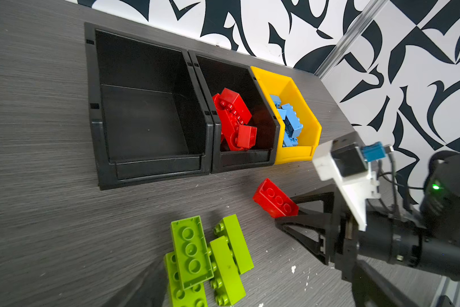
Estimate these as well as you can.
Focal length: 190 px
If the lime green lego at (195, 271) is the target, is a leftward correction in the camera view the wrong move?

no

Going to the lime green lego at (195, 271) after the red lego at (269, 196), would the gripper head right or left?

left

